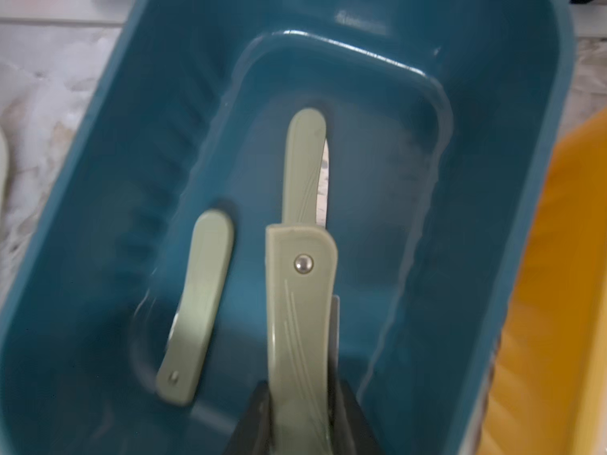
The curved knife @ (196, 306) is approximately 0.02m in width.
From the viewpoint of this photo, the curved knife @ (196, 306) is 0.15m away.
